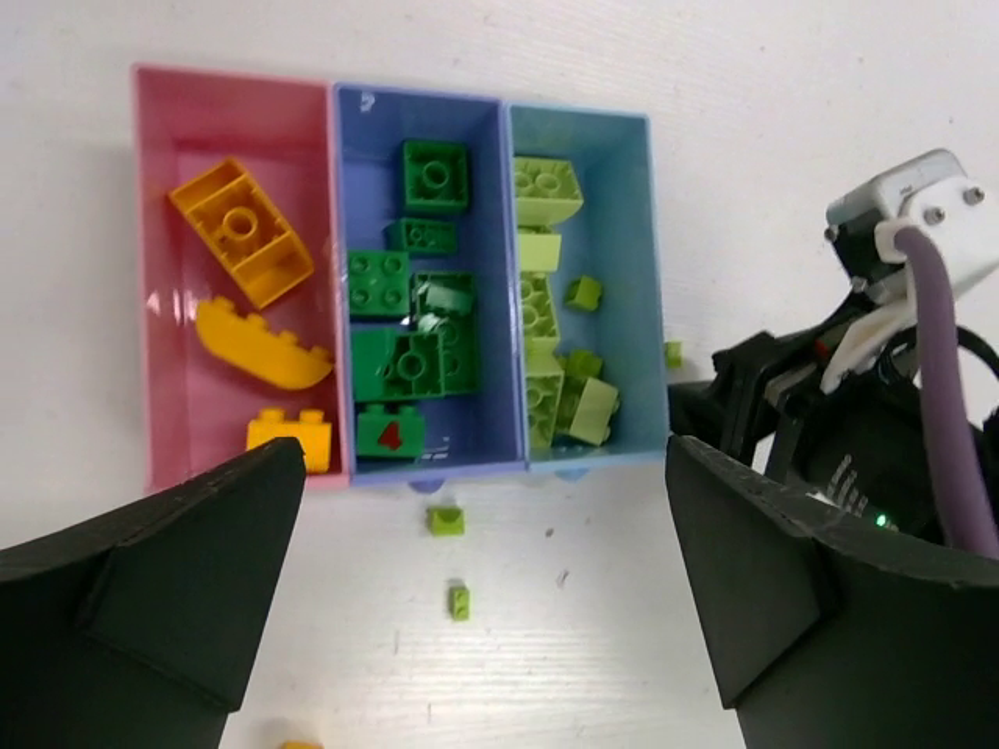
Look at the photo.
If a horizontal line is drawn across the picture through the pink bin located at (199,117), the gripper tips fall below it.
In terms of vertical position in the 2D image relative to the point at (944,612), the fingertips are further up.
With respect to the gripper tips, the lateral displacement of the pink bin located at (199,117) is 128mm left.
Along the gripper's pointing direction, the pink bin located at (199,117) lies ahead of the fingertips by 177mm.
